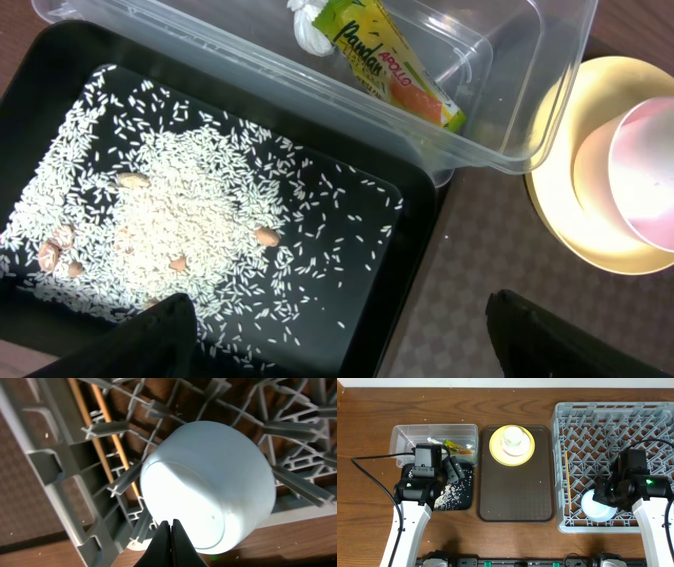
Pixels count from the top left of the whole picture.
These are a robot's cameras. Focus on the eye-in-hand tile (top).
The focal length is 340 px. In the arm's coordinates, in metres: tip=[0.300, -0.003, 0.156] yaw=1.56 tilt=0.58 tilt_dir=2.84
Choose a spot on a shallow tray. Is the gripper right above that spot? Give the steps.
Shallow tray: at (58, 78)
Spot straight below the gripper: (297, 253)
Gap right in the picture ~ -0.161 m
Gap up in the picture ~ 0.116 m
Picture right, in the arm's axes = (cos(yaw), sin(yaw)) = (cos(1.56), sin(1.56)) = (0.011, 1.000)
Picture up, in the arm's axes = (-sin(yaw), cos(yaw)) = (-1.000, 0.011)
Move = gap right * picture right + gap up * picture up = -0.161 * (0.011, 1.000) + 0.116 * (-1.000, 0.011) = (-0.118, -0.160) m
New position = tip + move = (0.300, -0.003) + (-0.118, -0.160) = (0.182, -0.163) m
Distance to move = sqrt((-0.118)**2 + (-0.160)**2) = 0.199 m
Lined up (within 0.02 m)? 0.199 >= 0.02, so no
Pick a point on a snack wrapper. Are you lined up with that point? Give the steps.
Snack wrapper: at (392, 65)
Spot straight below the gripper: (297, 253)
Gap right in the picture ~ 0.064 m
Gap up in the picture ~ 0.139 m
Picture right, in the arm's axes = (cos(yaw), sin(yaw)) = (cos(1.56), sin(1.56)) = (0.011, 1.000)
Picture up, in the arm's axes = (-sin(yaw), cos(yaw)) = (-1.000, 0.011)
Move = gap right * picture right + gap up * picture up = 0.064 * (0.011, 1.000) + 0.139 * (-1.000, 0.011) = (-0.138, 0.066) m
New position = tip + move = (0.300, -0.003) + (-0.138, 0.066) = (0.162, 0.063) m
Distance to move = sqrt((-0.138)**2 + 0.066**2) = 0.153 m
Lined up (within 0.02 m)? 0.153 >= 0.02, so no
